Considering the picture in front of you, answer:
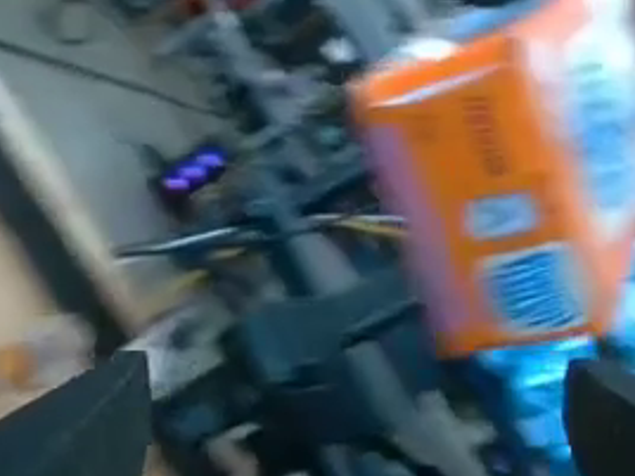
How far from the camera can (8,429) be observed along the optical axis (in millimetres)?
79

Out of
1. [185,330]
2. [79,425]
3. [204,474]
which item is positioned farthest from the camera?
[185,330]

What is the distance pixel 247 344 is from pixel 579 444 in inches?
20.86

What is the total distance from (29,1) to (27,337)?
405.3 centimetres

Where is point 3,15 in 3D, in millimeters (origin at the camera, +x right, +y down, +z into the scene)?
(-1495, -1059, 3609)

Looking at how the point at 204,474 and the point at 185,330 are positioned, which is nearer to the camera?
the point at 204,474

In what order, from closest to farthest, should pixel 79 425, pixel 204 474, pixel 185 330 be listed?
pixel 79 425
pixel 204 474
pixel 185 330

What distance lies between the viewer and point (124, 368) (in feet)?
0.33

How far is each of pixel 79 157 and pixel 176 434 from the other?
2992 mm

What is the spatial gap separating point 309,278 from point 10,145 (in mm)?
475

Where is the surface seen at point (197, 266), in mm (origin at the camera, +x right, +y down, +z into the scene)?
(-205, 49, 1303)

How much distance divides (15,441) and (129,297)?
705 mm

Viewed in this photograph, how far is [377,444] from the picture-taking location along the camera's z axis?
947mm

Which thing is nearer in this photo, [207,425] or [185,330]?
[207,425]

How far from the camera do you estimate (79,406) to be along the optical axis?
87 mm

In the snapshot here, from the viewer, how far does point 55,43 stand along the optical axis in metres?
4.10

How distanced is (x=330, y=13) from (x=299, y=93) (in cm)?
53.9

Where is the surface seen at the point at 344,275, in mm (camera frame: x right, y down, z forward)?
(39, 57, 1148)

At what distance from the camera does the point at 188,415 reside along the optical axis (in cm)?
64.5

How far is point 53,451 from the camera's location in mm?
74

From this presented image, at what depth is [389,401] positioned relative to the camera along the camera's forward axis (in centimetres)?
99.7

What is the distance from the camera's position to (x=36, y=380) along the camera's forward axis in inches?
19.42
